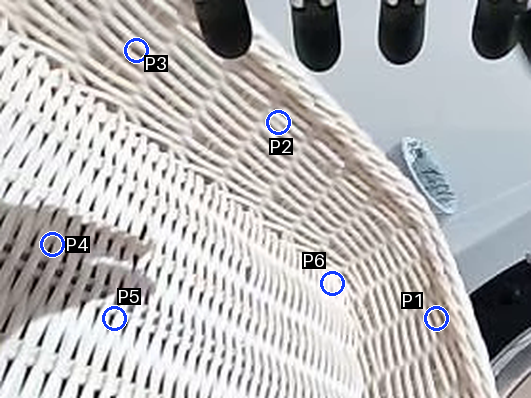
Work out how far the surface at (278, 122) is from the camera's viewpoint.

0.288 meters.

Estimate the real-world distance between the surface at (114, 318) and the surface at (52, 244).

0.032 meters.

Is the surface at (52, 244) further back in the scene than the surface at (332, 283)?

No.

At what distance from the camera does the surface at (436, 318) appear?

0.309 meters.

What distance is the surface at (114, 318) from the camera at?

0.207 meters.

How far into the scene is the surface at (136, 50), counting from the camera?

0.254 meters.

